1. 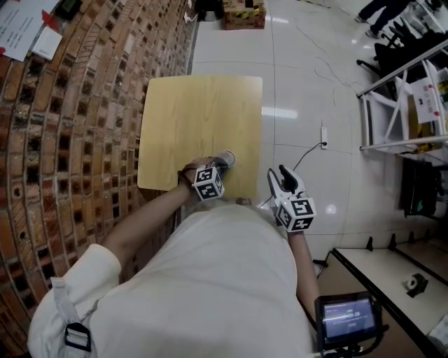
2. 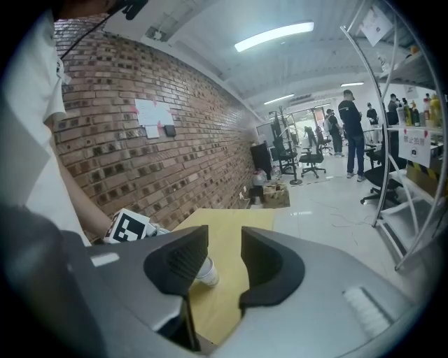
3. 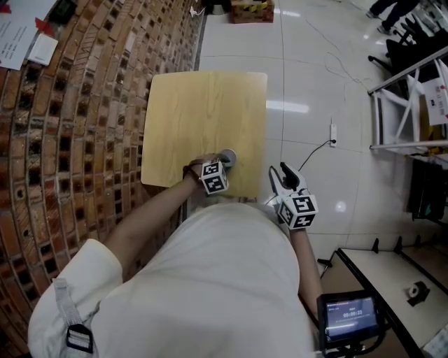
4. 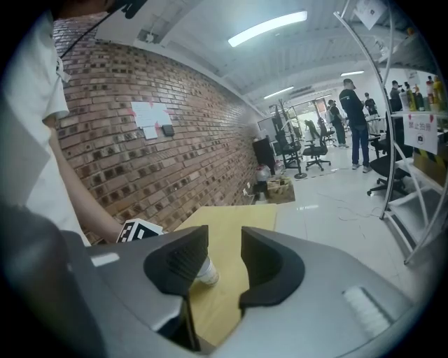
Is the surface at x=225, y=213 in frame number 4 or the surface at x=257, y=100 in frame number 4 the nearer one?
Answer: surface at x=225, y=213 in frame number 4
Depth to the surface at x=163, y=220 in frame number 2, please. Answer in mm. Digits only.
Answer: 604
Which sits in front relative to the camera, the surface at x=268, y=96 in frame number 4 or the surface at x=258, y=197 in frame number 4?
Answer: surface at x=258, y=197 in frame number 4
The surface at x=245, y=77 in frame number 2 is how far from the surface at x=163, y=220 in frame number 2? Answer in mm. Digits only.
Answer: 3416
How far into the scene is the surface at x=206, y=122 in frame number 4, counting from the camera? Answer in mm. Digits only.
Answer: 1173
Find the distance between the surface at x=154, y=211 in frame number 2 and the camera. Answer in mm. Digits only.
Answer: 561
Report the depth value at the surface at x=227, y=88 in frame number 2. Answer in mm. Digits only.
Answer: 2061
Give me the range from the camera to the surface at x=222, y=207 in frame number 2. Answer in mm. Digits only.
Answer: 1174
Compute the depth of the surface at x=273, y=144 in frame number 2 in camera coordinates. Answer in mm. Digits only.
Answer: 3037
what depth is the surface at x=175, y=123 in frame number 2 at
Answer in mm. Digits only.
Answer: 794
